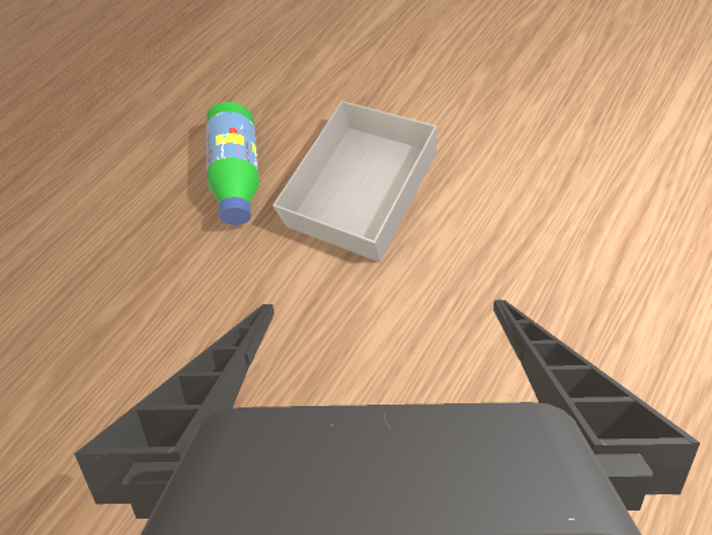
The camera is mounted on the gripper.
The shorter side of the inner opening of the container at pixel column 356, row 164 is 10.6 cm.
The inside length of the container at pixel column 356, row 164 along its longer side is 14.0 cm.
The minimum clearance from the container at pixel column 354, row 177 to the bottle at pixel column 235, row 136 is 3.0 cm.
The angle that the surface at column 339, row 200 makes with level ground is 0°.
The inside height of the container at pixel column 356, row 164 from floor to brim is 3.8 cm.
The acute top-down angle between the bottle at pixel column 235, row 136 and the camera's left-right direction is 80°.
